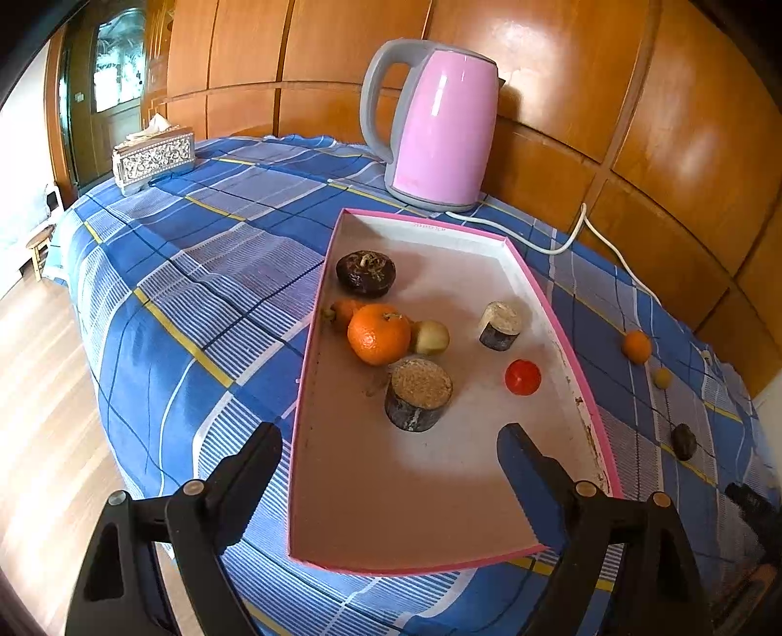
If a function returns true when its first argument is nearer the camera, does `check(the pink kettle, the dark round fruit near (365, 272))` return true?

No.

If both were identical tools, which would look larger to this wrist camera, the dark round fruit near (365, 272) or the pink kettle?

The dark round fruit.

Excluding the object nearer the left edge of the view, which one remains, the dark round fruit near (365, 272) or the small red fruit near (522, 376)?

The small red fruit.

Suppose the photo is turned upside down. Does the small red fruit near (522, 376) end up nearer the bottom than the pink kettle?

No.

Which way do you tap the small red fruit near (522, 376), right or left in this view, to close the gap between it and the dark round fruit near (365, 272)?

Left.

